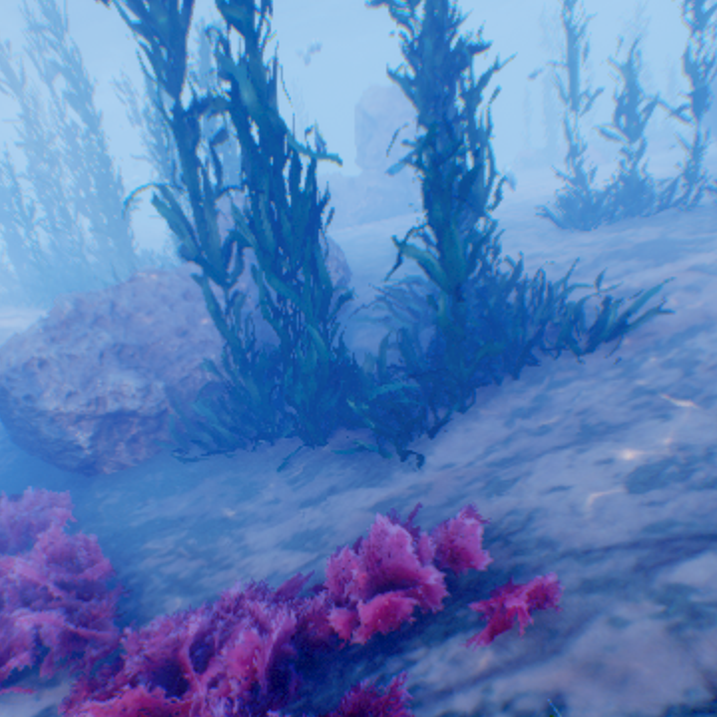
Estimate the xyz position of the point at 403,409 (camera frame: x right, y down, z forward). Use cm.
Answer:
(48, 62, 730)

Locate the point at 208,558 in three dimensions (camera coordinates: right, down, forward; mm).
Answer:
(-1506, 2006, 6005)

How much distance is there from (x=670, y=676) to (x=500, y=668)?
30.2 inches

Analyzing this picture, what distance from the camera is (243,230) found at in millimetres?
7198

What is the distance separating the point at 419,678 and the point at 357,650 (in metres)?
0.62

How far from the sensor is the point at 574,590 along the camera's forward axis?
3570 millimetres

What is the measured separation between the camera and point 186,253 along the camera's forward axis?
7.42m

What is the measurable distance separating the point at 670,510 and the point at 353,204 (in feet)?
71.2

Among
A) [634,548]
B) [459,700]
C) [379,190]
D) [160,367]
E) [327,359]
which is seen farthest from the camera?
[379,190]

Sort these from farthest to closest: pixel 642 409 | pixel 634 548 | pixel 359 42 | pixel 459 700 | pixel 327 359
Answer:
pixel 359 42 > pixel 327 359 > pixel 642 409 > pixel 634 548 > pixel 459 700

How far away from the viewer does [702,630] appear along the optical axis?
2934mm

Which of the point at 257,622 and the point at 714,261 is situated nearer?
the point at 257,622

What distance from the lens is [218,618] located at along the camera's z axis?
387 centimetres

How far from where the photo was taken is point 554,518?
4.49m

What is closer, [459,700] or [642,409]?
[459,700]

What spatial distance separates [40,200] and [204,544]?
61.2ft

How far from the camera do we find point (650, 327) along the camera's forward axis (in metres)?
7.51

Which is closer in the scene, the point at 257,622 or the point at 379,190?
the point at 257,622

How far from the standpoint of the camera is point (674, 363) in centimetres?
647

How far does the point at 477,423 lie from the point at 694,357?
208 centimetres

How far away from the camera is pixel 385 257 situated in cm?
1466

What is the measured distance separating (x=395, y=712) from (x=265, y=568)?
10.8 feet

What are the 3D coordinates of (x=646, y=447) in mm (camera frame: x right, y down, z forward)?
(2195, 725, 5070)
